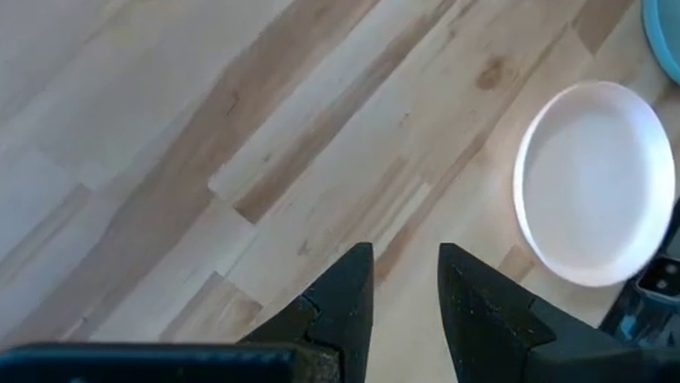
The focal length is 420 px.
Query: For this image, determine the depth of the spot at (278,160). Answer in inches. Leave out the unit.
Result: 12.1
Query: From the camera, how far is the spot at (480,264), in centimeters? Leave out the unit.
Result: 8.9
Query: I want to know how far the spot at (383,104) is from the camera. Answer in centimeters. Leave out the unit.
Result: 32.8
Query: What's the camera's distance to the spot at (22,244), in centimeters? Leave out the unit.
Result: 26.9
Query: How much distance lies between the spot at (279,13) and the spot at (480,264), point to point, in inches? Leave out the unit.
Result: 10.6
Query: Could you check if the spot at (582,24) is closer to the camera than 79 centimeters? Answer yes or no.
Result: Yes.
